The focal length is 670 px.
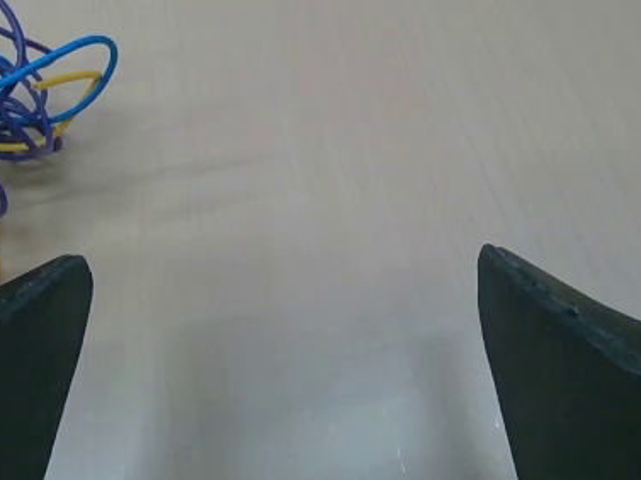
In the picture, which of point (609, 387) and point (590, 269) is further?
point (590, 269)

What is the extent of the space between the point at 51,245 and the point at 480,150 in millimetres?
138

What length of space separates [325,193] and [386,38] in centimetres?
6.6

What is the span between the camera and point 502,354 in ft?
0.45

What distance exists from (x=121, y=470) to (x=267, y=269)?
0.07 metres

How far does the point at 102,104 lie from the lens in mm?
226

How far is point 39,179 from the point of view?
0.702 ft

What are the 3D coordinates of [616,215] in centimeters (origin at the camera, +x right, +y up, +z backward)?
(9.0, 0.8, -20.6)

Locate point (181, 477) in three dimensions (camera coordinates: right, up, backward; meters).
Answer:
(-0.036, -0.061, -0.177)

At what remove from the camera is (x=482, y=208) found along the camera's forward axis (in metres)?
0.21

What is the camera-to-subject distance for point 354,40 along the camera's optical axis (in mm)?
235

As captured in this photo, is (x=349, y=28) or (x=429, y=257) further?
(x=349, y=28)

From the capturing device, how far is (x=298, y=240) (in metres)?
0.20

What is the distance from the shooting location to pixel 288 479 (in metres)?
0.18

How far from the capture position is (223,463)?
179 mm

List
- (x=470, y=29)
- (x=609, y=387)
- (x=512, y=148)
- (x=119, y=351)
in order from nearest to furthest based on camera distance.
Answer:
(x=609, y=387) → (x=119, y=351) → (x=512, y=148) → (x=470, y=29)

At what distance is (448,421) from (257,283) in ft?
0.21

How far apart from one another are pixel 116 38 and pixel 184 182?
0.222 ft

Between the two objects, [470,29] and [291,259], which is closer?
[291,259]

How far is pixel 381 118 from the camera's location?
0.727 ft

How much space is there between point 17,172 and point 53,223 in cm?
2.4

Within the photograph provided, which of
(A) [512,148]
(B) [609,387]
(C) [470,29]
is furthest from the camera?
(C) [470,29]

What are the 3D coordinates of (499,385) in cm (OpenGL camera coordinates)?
(3.6, -2.9, -14.0)
